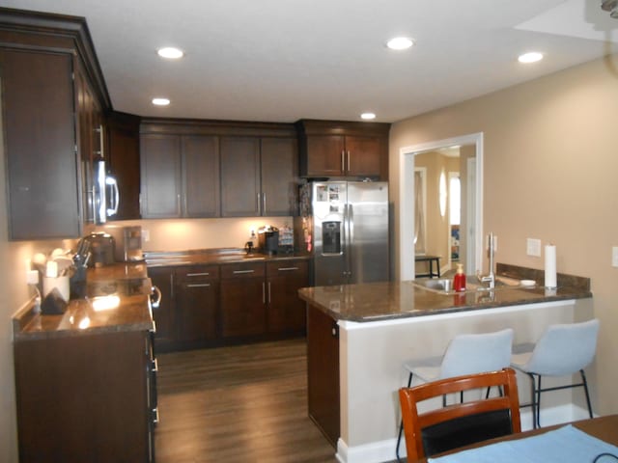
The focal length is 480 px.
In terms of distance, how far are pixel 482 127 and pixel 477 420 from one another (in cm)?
297

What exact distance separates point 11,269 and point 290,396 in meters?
2.15

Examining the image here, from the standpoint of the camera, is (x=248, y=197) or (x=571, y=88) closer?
(x=571, y=88)

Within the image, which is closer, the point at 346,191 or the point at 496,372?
the point at 496,372

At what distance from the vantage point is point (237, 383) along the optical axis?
3975 millimetres

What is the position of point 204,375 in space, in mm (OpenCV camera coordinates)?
(-912, 1256, 4176)

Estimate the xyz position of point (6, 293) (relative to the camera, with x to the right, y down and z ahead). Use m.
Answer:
(-1.42, 0.29, 2.25)

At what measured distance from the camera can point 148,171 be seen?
16.2 ft

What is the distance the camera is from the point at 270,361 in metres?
4.51

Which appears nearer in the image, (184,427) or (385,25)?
(385,25)

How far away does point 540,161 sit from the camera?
11.4ft

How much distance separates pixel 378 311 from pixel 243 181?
2.98m

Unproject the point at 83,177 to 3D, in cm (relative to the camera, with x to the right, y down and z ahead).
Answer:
(-120, -28, 254)

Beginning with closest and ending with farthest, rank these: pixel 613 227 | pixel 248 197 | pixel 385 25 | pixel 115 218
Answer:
pixel 385 25
pixel 613 227
pixel 115 218
pixel 248 197

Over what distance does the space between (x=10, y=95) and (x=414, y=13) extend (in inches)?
76.8

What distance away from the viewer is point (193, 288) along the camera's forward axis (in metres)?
4.82

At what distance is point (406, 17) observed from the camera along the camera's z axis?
7.55 feet

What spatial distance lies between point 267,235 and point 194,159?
1.14m

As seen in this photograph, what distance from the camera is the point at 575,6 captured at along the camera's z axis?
2.25m

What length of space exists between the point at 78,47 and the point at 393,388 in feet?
8.22

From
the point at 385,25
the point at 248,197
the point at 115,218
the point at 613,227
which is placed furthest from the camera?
the point at 248,197

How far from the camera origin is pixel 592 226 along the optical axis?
10.1 feet

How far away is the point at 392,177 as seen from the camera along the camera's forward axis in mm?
5406
